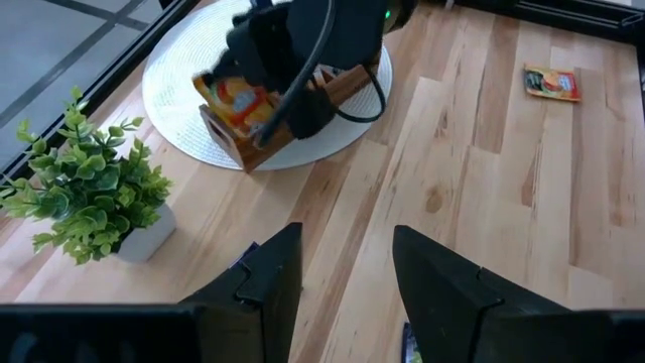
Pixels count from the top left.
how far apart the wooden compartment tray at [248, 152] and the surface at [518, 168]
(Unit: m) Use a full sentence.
The straight-line distance between the wooden compartment tray at [248, 152] and the surface at [518, 168] is 0.344 meters.

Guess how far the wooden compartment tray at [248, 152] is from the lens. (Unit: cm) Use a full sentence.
The camera is separated from the wooden compartment tray at [248, 152] by 38.6 centimeters.

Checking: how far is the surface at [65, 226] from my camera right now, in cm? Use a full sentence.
From where the picture was taken, the surface at [65, 226] is about 25.2 centimeters away.

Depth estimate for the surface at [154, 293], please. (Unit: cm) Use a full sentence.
In camera coordinates, the surface at [154, 293] has a depth of 34.2 centimeters.

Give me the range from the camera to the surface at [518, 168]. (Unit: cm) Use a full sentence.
Looking through the camera, the surface at [518, 168] is about 42.1 centimeters away.

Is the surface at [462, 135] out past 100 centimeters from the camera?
No.

